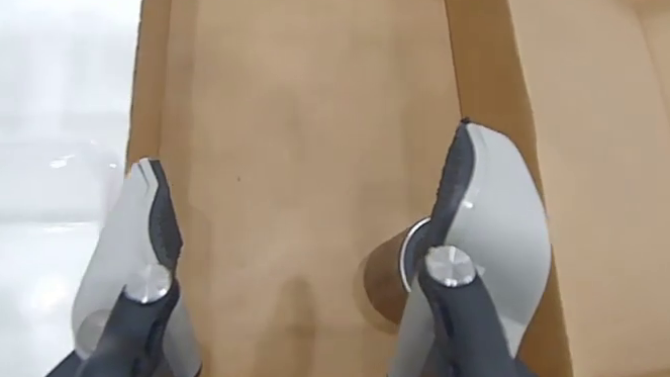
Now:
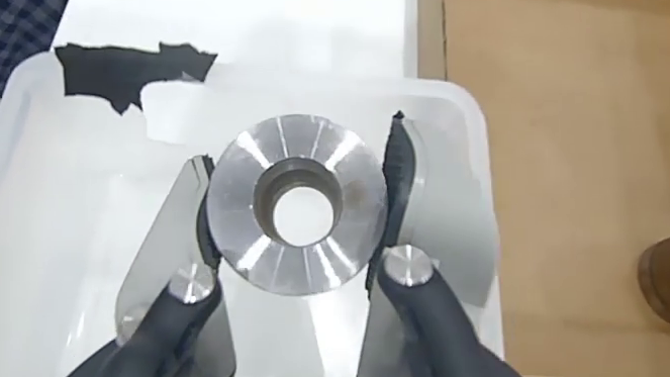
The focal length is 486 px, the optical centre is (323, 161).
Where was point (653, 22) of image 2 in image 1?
[415, 6]
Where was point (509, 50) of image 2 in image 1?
[258, 47]
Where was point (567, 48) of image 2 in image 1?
[320, 40]
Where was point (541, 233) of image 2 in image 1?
[269, 242]
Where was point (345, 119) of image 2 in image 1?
out of view
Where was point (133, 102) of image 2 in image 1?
out of view
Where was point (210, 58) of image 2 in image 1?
out of view
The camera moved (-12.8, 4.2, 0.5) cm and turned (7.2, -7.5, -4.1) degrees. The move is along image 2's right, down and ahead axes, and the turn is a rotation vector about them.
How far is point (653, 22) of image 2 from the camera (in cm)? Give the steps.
Same point in image 1: (415, 6)
Lens distortion: too large to triangulate
Estimated depth ≈ 35.6 cm
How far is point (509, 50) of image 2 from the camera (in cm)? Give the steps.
Same point in image 1: (258, 47)
Lens distortion: small
Corrected for the turn = (258, 47) rotated by (-7.2, 7.5, 4.1) degrees = (329, 109)
Shift in x = 329 - 509 = -180 px
Pixels from centre = 329 - 323 = 6 px
Depth = (focal length * move right - pixels from centre * move ahead) / shift = (486 * (-12.8) - 6 * 0.5) / (-180) = (-6220.8 - 3) / (-180) = -6223.8 / (-180) = 34.6 cm
